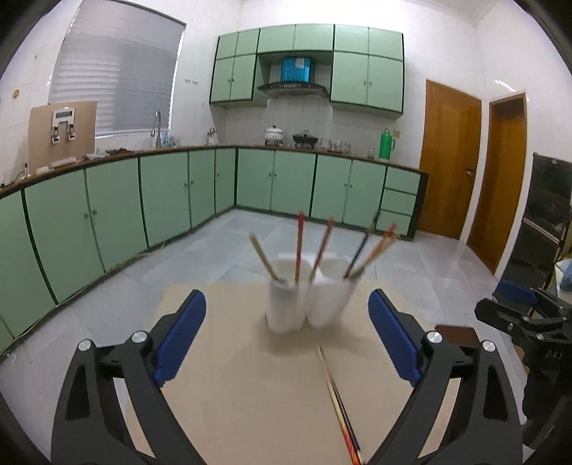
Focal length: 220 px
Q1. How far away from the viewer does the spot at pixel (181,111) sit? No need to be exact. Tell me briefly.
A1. Approximately 197 centimetres.

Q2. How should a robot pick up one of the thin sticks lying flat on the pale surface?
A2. It should close its fingers gently across the stick's narrow width near the middle, so the stick stays balanced.

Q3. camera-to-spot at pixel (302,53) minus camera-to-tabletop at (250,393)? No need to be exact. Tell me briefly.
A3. Close to 165 centimetres.

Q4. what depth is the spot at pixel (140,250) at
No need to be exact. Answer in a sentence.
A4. That's 134 centimetres.

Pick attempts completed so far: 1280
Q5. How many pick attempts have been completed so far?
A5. 1280 pick attempts have been completed so far.

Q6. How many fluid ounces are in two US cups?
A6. 16 US fluid ounces

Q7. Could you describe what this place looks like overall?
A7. It is a bright kitchen with white walls, green cabinets and wooden doors. In the foreground, black gripper fingers reach over a pale surface with slim coloured sticks lying on it and more standing in white containers.

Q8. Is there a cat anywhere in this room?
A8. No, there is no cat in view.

